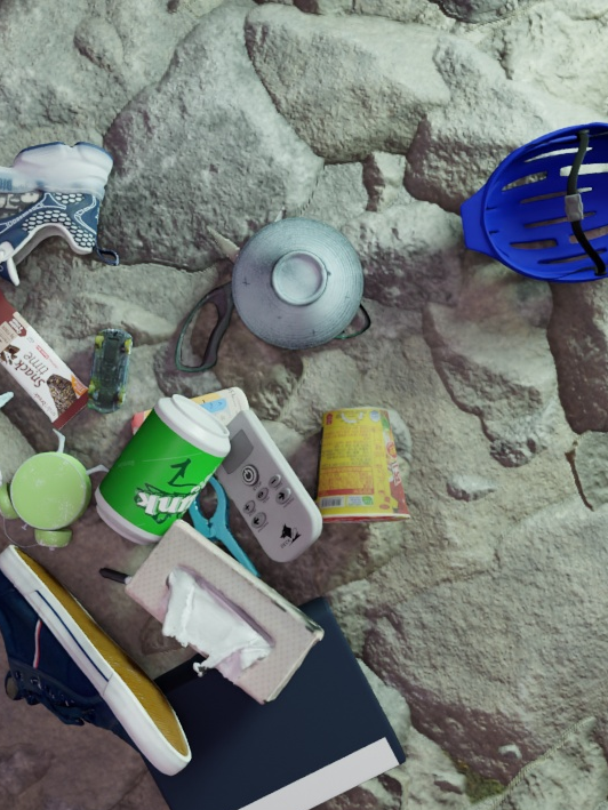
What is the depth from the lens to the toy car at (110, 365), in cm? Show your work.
Opposite edges: (115, 328), (104, 413)
Physical size across the view ≈ 9.0 cm
Apparent size = √((115 − 104)² + (413 − 328)²) = 86 px
Focal length ≈ 1050 px
Distance from the camera = focal length × physical size / apparent size = 1050 × 9.0 / 86 = 109.9 cm
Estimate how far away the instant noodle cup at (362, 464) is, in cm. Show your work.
Opposite edges: (362, 406), (362, 521)
Physical size across the view ≈ 11.6 cm
Apparent size = 521 − 406 = 115 px
Distance from the camera = focal length × physical size / apparent size = 1050 × 11.6 / 115 = 105.9 cm
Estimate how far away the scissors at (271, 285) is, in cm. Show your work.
Opposite edges: (173, 358), (371, 317)
Physical size across the view ≈ 21.2 cm
Apparent size = √((371 − 173)² + (358 − 317)²) = 202 px
Distance from the camera = focal length × physical size / apparent size = 1050 × 21.2 / 202 = 110.2 cm
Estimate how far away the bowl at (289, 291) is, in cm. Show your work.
Opposite edges: (230, 283), (364, 283)
Physical size across the view ≈ 13.5 cm
Apparent size = 364 − 230 = 134 px
Distance from the camera = focal length × physical size / apparent size = 1050 × 13.5 / 134 = 105.8 cm
